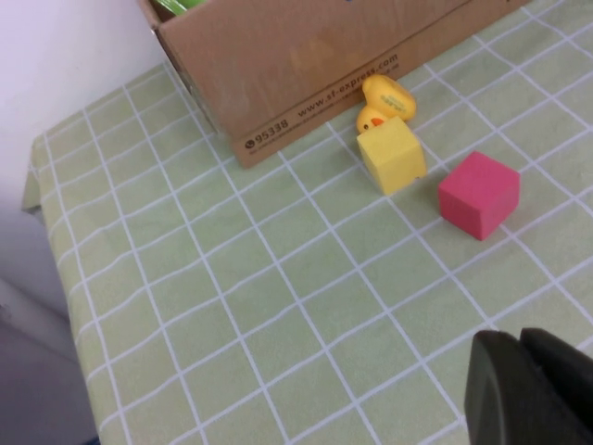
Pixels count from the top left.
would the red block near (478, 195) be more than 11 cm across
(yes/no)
No.
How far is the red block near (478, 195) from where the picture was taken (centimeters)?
37.3 cm.
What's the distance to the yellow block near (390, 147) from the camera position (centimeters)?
41.4 cm.
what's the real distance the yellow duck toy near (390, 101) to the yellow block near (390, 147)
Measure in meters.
0.047 m.
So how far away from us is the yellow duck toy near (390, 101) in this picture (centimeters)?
43.9 cm.
